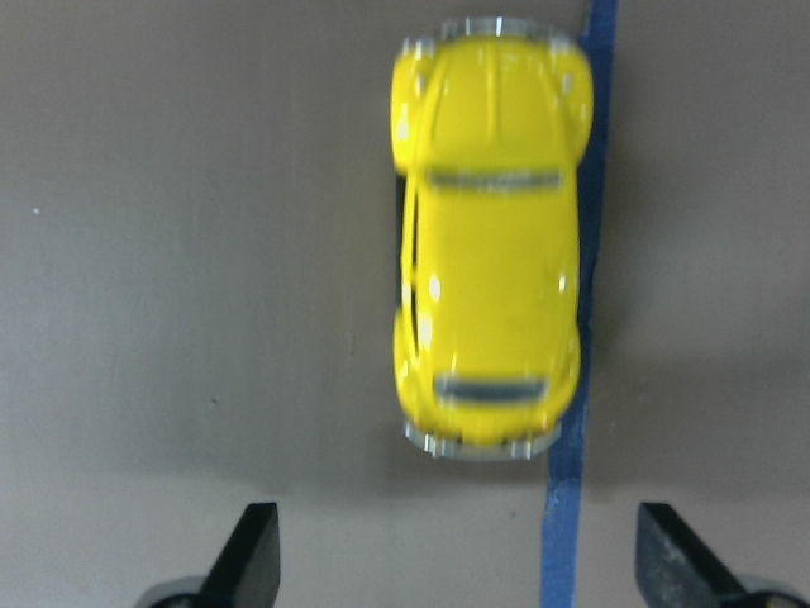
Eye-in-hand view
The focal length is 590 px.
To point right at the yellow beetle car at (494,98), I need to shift 0.007 metres to the right and 0.107 metres up.
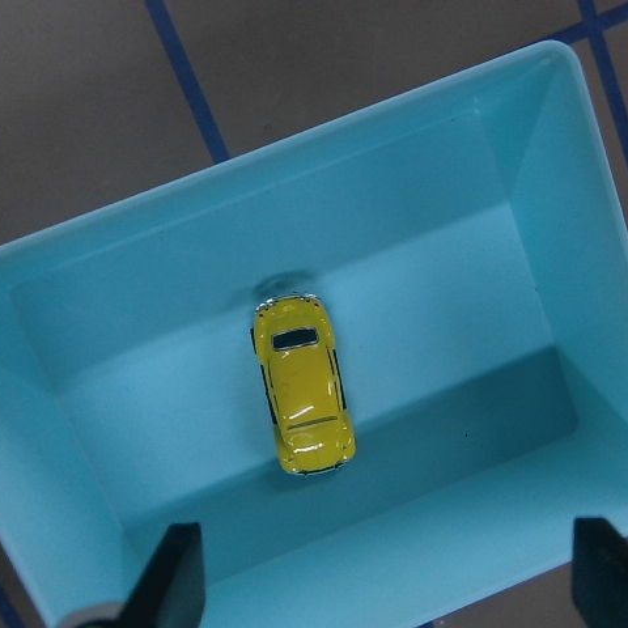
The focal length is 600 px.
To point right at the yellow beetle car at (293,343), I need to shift 0.038 metres to the left and 0.026 metres up.
